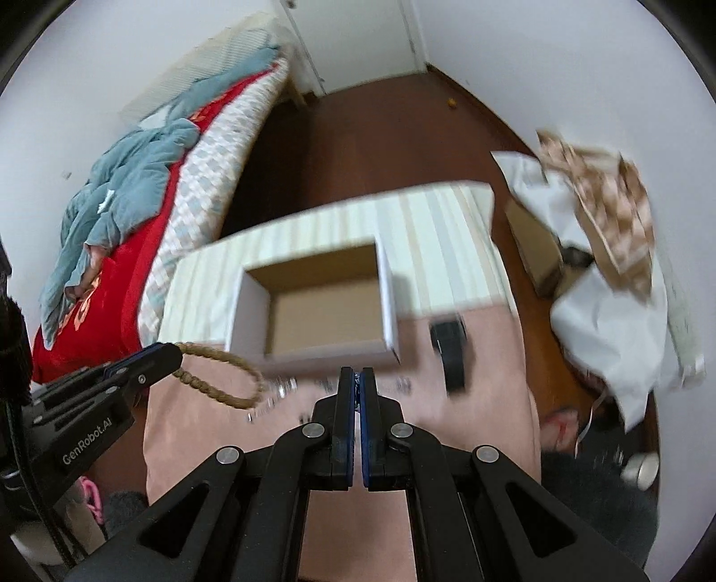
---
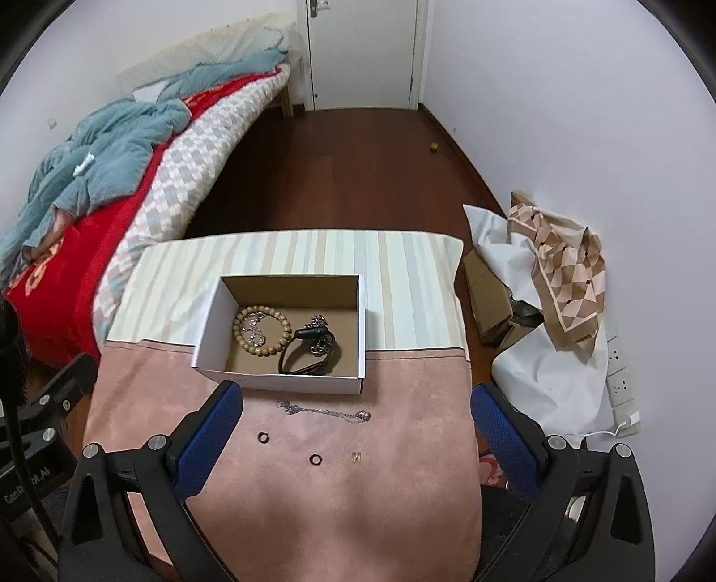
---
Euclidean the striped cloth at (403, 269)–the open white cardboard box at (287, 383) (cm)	22
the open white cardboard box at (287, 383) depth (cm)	26
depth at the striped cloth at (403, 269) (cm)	38
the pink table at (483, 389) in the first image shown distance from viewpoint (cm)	24
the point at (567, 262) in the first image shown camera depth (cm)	50
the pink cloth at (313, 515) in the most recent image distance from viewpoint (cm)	22
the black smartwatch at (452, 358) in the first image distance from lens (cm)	23
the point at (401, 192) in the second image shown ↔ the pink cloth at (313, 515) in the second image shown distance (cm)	120
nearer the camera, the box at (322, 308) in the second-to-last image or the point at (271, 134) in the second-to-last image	box at (322, 308) in the second-to-last image
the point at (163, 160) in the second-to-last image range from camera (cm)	58
